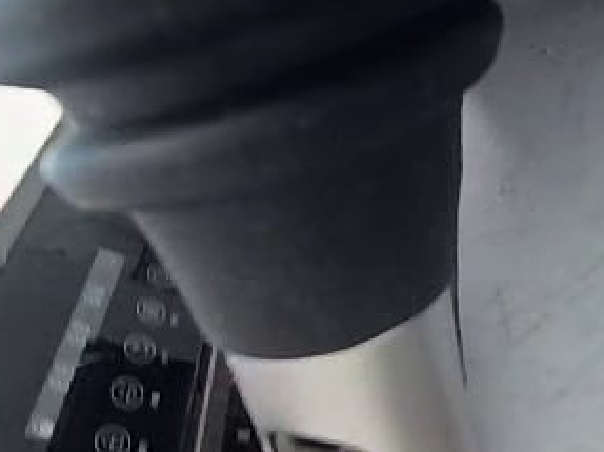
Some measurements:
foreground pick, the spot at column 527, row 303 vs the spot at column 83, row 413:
The spot at column 527, row 303.
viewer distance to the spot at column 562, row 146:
81mm.
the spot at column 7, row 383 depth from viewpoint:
256mm.
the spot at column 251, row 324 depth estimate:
63mm.
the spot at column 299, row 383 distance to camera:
65mm.
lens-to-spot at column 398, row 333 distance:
64mm.
